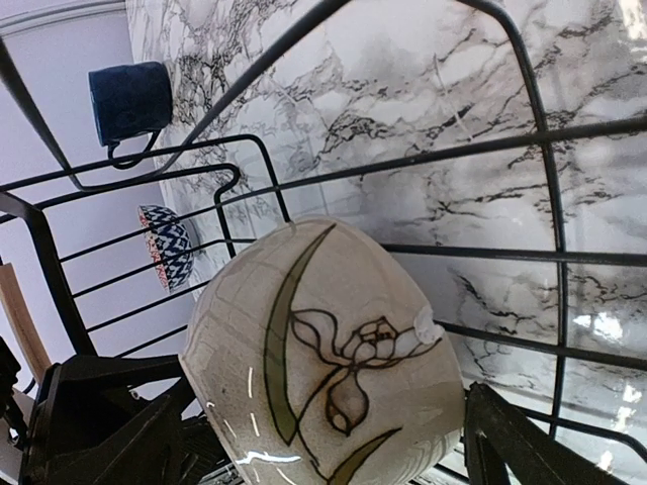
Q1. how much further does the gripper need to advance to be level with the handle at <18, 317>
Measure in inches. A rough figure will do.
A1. 3in

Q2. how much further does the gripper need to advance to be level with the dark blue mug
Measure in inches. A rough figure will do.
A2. 11in

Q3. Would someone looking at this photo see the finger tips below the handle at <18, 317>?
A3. Yes

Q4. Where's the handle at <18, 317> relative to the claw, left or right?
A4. Left

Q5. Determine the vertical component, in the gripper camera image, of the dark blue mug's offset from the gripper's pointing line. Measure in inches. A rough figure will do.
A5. Up: 3in

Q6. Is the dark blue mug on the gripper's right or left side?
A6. Left

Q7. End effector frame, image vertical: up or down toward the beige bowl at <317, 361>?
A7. Up

